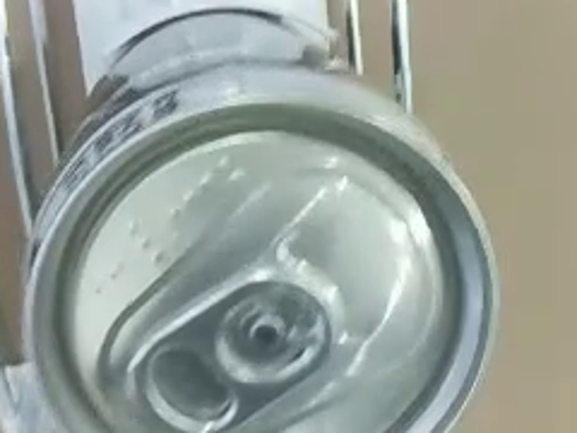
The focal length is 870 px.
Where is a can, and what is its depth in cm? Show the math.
Pixel: (263, 265)
Edge pixels: (53, 181), (472, 390)
Size in the image = √((472 - 53)² + (390 - 181)²) = 468 px
Actual size ≈ 5.6 cm
Distance = focal length × actual size / size in the image = 870 × 5.6 / 468 = 10.4 cm
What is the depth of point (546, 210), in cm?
26.9
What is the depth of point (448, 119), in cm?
25.2
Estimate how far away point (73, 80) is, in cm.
22.5
